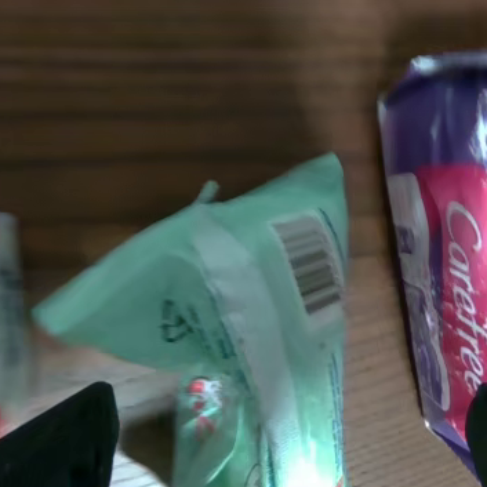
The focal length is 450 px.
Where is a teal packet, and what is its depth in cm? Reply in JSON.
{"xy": [210, 301], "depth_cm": 9.6}
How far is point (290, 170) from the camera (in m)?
0.142
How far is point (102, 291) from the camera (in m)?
0.095
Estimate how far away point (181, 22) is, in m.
0.127
